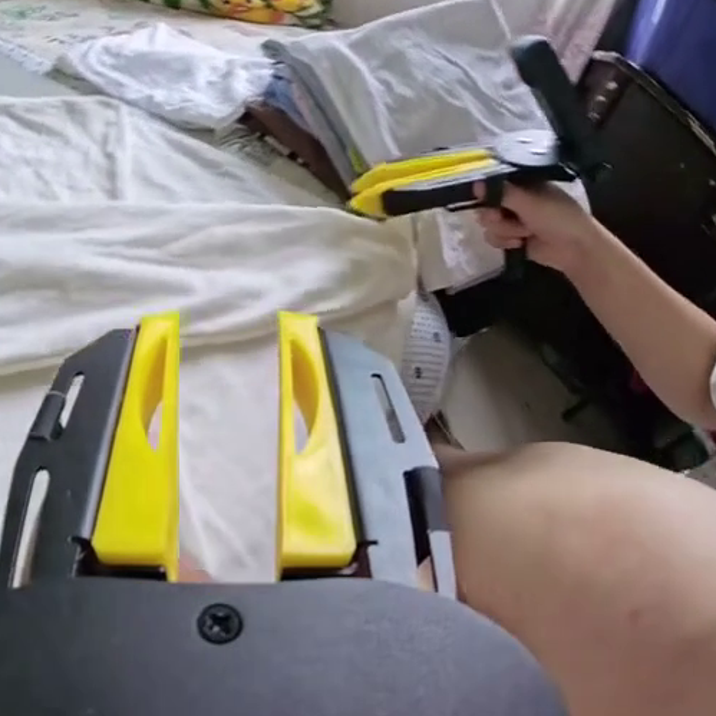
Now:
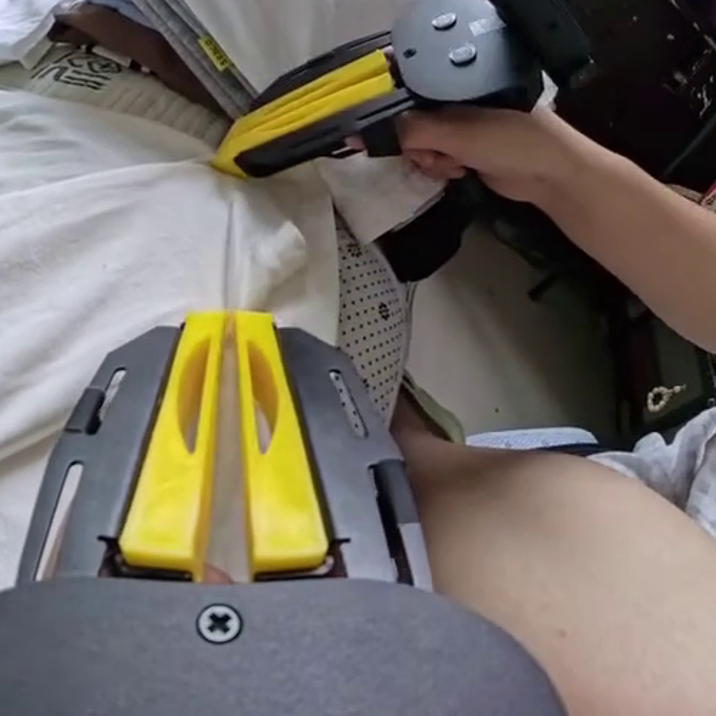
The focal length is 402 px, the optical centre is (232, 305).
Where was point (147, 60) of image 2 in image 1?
[303, 154]
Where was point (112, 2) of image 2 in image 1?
[284, 107]
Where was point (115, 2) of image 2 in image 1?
[286, 108]
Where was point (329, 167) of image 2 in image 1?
[417, 241]
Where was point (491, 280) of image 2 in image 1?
[529, 395]
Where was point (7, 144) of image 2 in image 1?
[217, 182]
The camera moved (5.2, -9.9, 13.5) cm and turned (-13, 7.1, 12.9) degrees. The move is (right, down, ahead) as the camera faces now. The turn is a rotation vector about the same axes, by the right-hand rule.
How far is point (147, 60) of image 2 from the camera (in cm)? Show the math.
Match in image 1: (303, 154)
Lens distortion: too large to triangulate
Depth by eye: about 31.8 cm
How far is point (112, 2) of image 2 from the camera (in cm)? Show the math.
Match in image 1: (284, 107)
Lens distortion: too large to triangulate
Depth by eye: about 31.0 cm
